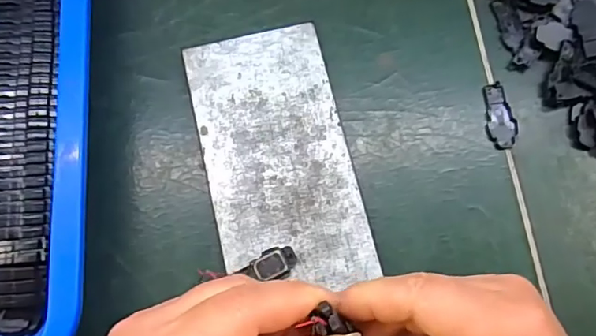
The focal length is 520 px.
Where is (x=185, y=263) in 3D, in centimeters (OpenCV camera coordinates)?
(-6.0, 5.1, 27.8)

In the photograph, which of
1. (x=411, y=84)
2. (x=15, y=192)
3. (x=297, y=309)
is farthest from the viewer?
(x=411, y=84)

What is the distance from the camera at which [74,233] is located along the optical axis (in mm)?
239

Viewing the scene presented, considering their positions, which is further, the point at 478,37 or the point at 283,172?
the point at 478,37

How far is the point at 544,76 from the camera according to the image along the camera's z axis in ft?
0.997

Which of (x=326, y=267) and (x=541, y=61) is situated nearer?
(x=326, y=267)

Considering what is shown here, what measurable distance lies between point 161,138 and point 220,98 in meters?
0.041

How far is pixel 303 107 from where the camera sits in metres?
0.295

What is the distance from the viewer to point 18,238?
264 mm

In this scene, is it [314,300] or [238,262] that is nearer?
[314,300]

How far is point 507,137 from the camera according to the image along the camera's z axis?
29.6 cm

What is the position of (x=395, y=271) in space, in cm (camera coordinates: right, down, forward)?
(5.1, 5.5, 27.4)

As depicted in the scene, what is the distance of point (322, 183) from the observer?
284 millimetres

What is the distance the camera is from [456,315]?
18.8 centimetres

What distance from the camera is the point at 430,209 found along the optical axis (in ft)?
0.938

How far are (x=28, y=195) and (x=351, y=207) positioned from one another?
0.554ft

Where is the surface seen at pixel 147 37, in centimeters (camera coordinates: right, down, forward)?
(-9.0, -7.8, 31.3)

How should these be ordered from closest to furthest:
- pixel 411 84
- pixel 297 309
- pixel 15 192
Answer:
pixel 297 309
pixel 15 192
pixel 411 84

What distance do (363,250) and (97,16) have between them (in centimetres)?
21.0

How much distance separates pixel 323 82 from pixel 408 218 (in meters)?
0.091

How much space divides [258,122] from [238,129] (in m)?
0.012

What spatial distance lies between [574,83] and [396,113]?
0.102 meters

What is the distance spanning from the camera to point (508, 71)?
31.0 cm
